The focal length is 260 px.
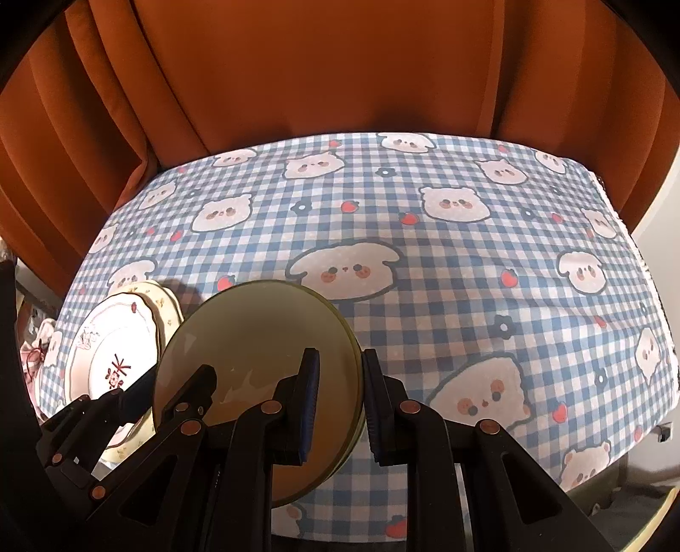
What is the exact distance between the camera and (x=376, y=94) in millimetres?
366

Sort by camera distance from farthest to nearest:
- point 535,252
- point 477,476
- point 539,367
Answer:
point 535,252 → point 539,367 → point 477,476

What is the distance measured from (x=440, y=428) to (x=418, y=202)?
0.313 meters

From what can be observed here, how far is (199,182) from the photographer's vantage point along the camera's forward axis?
0.415 metres

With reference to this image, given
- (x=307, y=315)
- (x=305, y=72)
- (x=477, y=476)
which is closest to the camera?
(x=477, y=476)

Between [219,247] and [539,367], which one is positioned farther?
[219,247]

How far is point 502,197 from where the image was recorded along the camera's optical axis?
12.73 inches

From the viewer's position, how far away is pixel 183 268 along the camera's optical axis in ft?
0.983

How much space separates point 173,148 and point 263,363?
545mm

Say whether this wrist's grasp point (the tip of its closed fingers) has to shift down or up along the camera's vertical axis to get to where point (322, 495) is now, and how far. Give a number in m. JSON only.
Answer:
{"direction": "down", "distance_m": 0.126}

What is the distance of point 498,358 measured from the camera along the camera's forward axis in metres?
0.207

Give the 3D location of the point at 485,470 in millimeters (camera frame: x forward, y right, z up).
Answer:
(49, 39, -48)

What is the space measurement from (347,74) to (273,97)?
0.456 ft

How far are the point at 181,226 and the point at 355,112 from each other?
1.195ft

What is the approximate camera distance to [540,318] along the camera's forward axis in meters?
0.220

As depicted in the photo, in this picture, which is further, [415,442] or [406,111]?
[406,111]

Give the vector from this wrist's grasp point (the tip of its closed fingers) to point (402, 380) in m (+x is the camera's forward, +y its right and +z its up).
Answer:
(0.080, 0.054, -0.039)

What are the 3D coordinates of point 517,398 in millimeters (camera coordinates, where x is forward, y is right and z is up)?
(185, 164, -98)

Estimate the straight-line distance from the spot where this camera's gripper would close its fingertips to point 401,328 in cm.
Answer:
11.9

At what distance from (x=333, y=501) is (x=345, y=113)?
55.4 centimetres

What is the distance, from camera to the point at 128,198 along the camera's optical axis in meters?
0.429

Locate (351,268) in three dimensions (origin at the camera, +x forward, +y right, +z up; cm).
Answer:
(27.4, 1.4, 2.4)

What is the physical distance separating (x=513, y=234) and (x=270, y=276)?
0.310m

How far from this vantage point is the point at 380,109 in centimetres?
39.4

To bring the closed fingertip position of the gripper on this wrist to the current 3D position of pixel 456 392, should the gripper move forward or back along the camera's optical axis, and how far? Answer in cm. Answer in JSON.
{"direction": "forward", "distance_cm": 6.8}

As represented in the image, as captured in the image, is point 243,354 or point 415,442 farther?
point 243,354

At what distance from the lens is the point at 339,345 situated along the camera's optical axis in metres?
0.121
